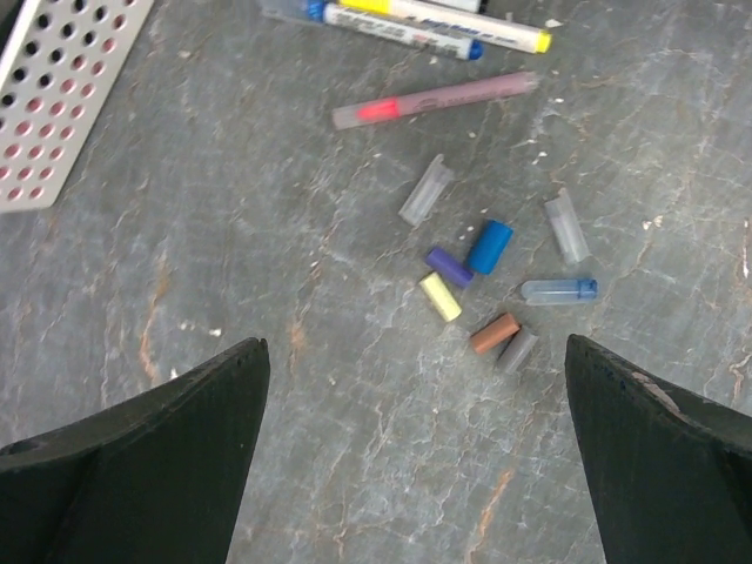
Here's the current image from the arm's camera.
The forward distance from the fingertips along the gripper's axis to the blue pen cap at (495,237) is 13.0 centimetres.
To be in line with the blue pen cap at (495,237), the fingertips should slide 4.6 centimetres to the right.
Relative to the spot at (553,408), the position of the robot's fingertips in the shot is higher.
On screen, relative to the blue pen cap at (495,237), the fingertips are lower.
